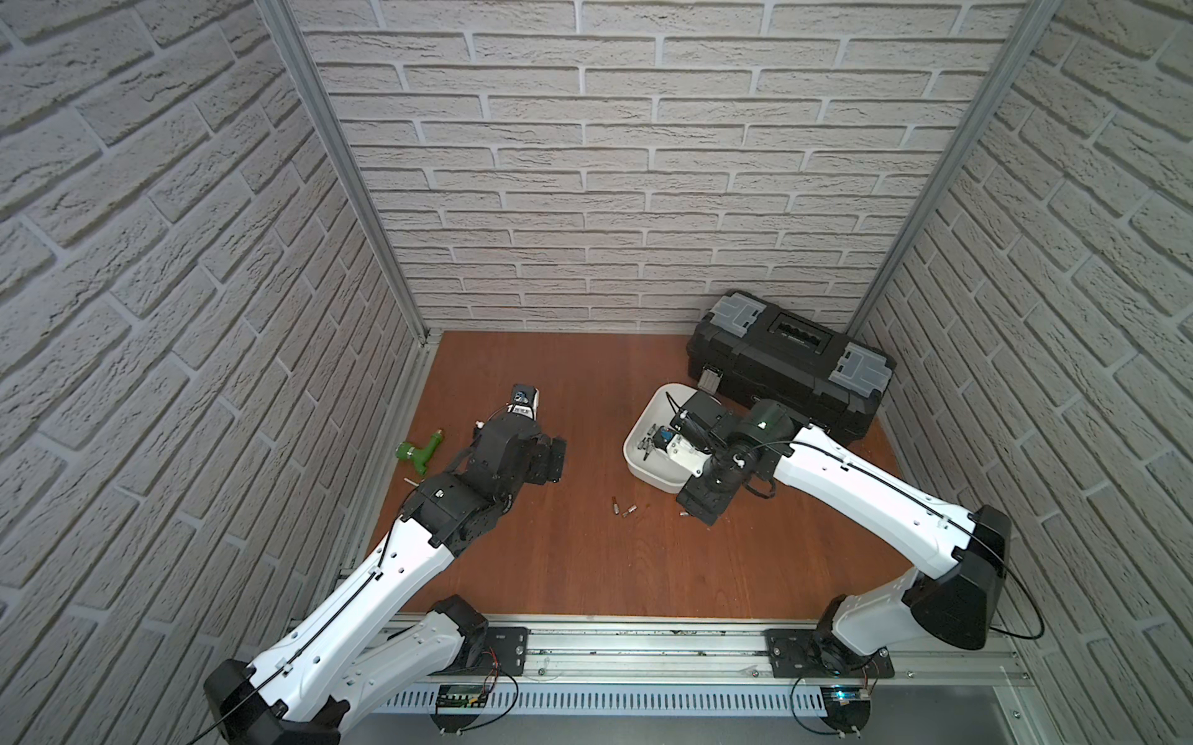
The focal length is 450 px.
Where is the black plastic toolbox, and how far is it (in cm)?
(843, 382), 90.1 cm
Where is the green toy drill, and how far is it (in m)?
(420, 456), 0.971 m
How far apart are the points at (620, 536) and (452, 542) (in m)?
0.461
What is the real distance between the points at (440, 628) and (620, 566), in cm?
33.6
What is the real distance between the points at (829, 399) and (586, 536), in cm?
55.3
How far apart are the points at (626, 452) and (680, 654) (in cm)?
36.7
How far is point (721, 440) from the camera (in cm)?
56.6
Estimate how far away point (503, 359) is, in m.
1.168
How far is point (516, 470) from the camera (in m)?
0.548
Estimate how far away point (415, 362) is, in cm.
122.0
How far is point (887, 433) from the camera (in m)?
1.096
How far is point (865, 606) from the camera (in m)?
0.586
